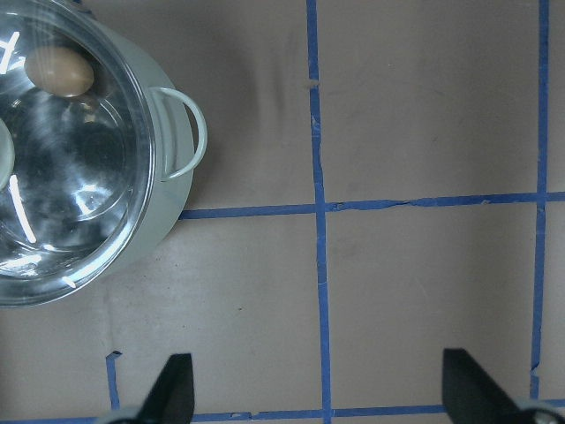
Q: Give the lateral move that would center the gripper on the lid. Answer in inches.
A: 8.4 inches to the left
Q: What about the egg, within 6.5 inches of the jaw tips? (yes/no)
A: No
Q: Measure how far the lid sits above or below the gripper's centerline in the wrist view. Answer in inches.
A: 3.2 inches up
